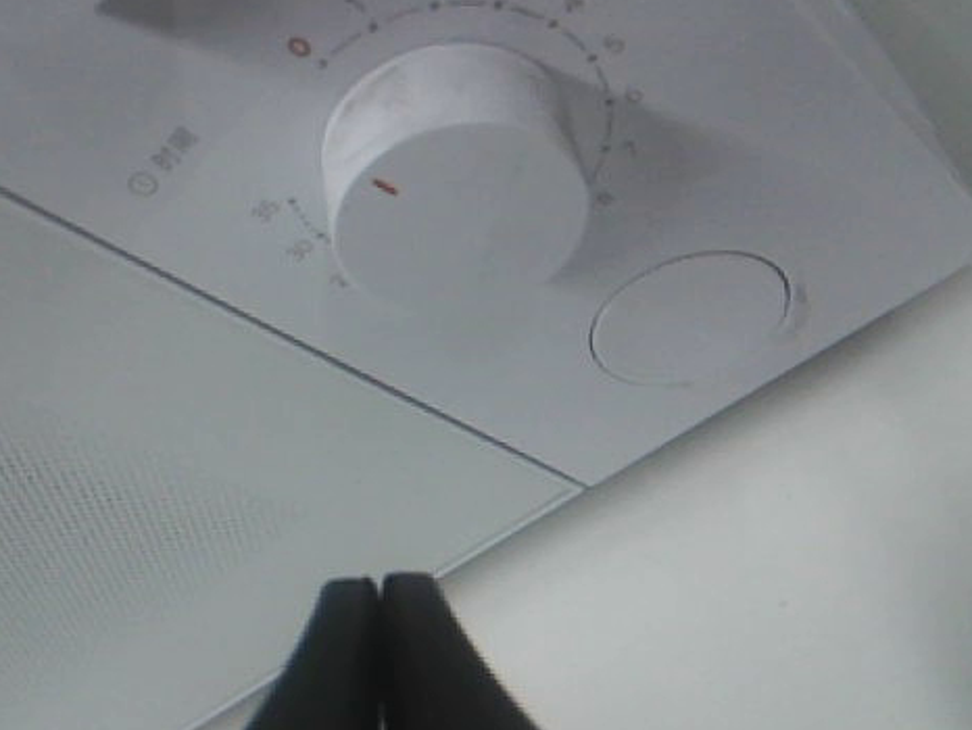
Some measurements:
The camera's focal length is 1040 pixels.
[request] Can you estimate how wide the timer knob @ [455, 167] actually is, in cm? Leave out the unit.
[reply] 3
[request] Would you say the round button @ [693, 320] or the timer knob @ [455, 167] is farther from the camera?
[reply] round button
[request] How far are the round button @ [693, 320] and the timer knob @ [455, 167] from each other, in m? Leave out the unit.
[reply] 0.07
